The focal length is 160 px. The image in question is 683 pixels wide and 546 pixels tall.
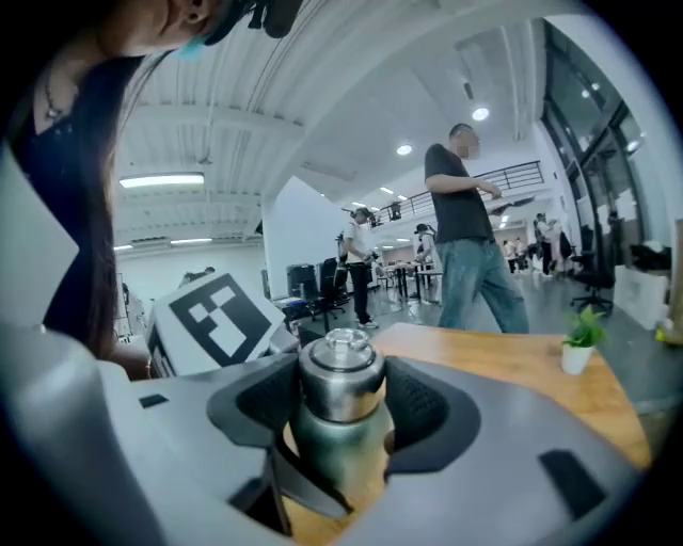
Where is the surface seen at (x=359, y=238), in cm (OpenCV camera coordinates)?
(21.1, -48.3, 203.4)

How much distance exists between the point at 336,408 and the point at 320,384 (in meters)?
0.017

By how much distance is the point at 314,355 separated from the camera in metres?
0.079

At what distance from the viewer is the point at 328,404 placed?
68 millimetres

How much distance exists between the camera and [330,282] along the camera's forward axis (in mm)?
2563

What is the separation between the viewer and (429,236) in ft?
8.272

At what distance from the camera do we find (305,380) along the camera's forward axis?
7.2cm

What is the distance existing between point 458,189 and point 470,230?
222mm

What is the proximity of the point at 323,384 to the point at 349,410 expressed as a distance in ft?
0.069

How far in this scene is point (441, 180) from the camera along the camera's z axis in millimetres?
691

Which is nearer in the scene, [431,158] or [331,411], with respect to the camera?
[331,411]

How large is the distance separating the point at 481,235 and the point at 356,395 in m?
0.946

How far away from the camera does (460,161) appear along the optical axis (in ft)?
2.389

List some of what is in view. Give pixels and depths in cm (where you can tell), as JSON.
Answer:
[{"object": "person", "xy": [470, 235], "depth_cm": 66.4}, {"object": "lid", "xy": [339, 373]}]

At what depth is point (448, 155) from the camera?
0.701 metres

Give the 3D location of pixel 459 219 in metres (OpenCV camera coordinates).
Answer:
(0.596, -0.291, 0.695)
